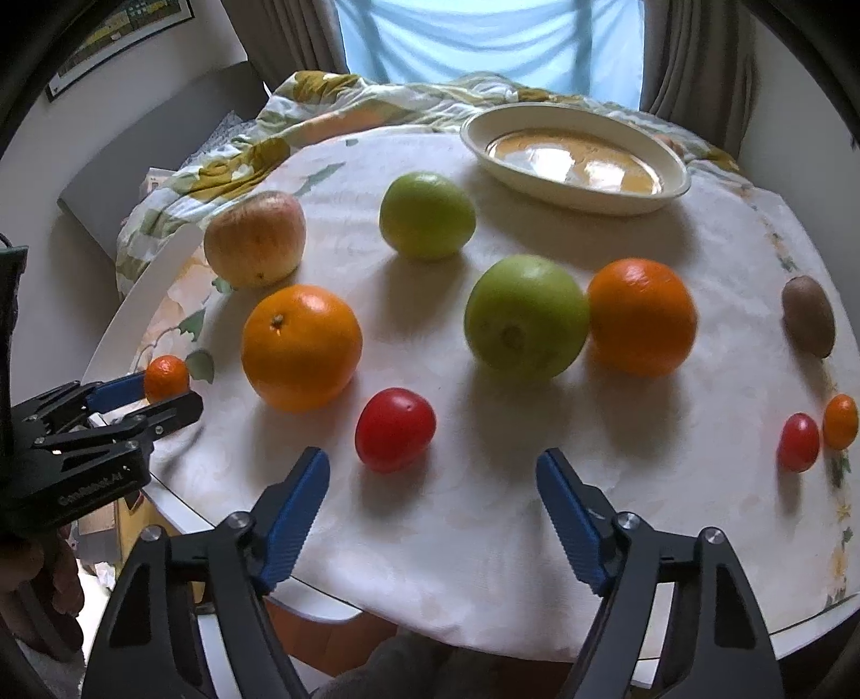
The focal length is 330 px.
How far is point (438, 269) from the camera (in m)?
0.188
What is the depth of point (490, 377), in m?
0.150
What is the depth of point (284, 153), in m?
0.733
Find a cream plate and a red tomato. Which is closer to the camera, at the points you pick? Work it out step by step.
Cream plate: at (497, 122), depth ≈ 25.2 cm
Red tomato: at (395, 428), depth ≈ 12.0 cm
Depths: 12.0 < 25.2
Answer: red tomato
